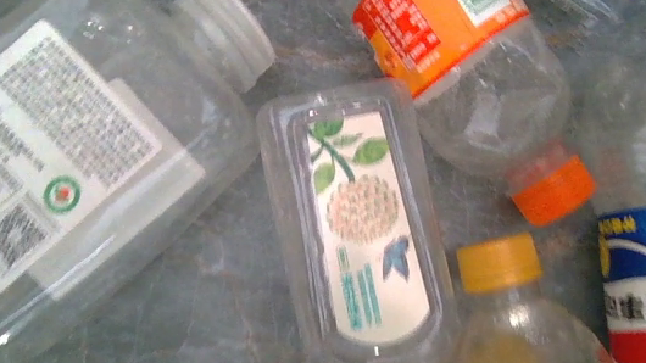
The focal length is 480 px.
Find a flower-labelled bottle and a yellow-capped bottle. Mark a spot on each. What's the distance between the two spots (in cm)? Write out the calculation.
Flower-labelled bottle: at (360, 245), depth ≈ 15.8 cm
Yellow-capped bottle: at (518, 355), depth ≈ 17.7 cm
Offset in the image plane ≈ 7.2 cm
Depth offset = 17.7 - 15.8 = 1.9 cm
Distance = √(offset in the image plane² + depth offset²) = √(7.2² + 1.9²) = 7.4 cm
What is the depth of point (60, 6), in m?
0.161
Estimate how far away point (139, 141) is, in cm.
16.2
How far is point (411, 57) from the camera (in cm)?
17.6
